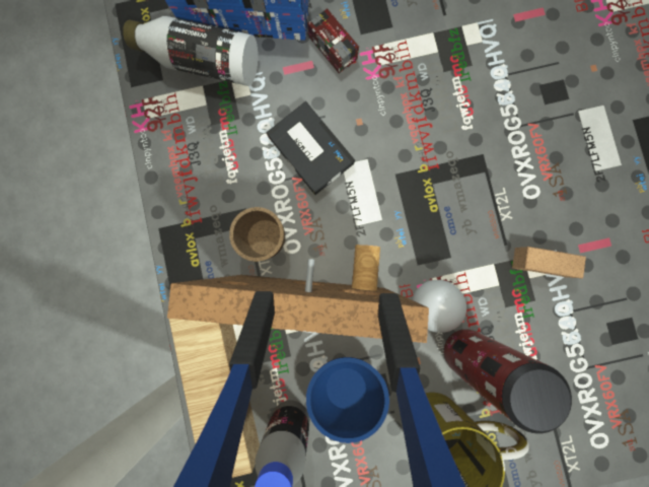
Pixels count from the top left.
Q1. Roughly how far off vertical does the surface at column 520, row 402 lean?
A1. 90 degrees

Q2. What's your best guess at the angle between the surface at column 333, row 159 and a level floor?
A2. 0 degrees

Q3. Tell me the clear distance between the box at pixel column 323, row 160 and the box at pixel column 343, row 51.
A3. 2 in

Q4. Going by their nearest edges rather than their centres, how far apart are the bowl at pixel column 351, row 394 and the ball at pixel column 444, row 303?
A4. 3 in

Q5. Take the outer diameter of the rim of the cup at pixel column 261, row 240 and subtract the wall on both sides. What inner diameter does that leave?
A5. 2 in

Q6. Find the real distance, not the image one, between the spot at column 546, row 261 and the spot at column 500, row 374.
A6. 7 in

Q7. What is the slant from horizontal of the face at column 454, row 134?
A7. 0 degrees

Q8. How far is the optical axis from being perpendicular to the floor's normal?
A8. 86 degrees

